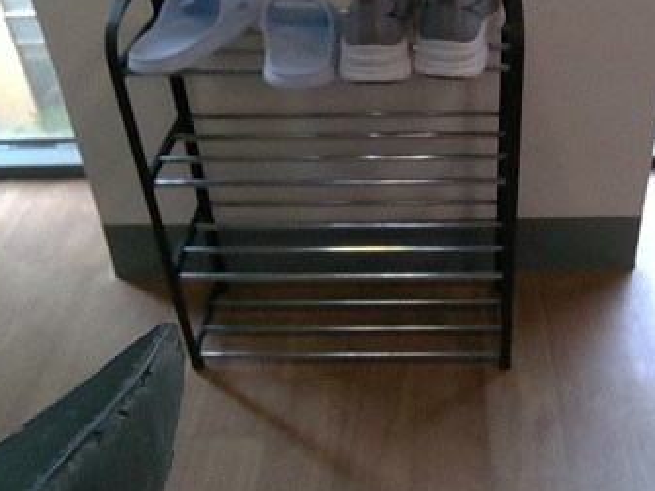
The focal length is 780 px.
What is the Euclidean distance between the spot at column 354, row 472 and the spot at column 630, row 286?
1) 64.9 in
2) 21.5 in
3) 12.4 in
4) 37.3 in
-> 2)
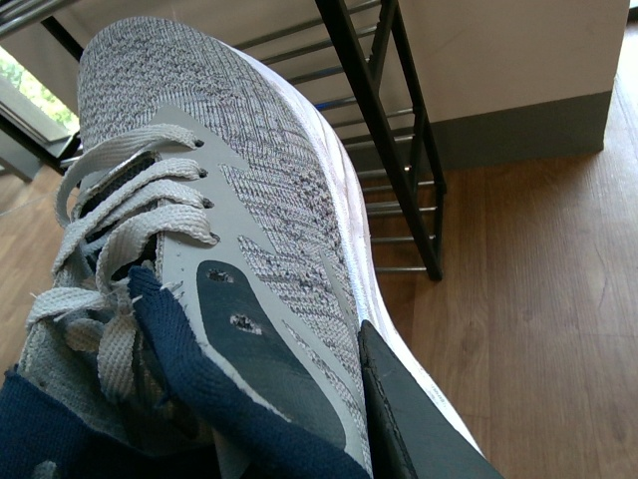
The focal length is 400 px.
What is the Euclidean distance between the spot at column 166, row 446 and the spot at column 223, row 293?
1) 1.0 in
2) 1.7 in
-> 2)
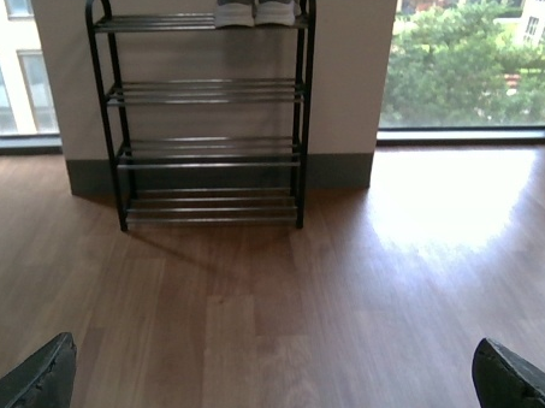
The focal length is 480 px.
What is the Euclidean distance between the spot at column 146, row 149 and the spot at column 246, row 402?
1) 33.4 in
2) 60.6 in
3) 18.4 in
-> 1)
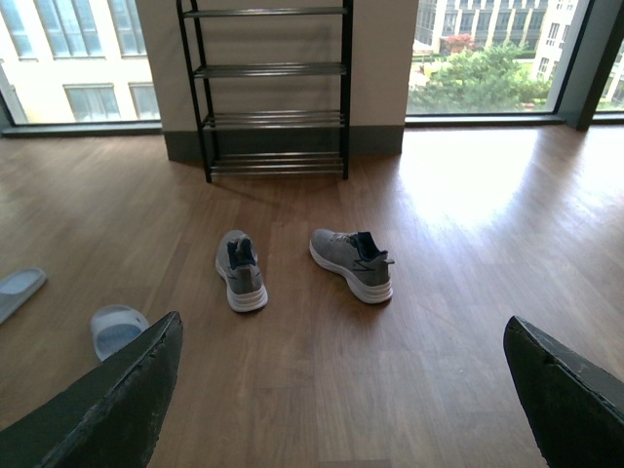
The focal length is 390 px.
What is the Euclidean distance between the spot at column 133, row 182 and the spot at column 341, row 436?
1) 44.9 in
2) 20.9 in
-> 1)
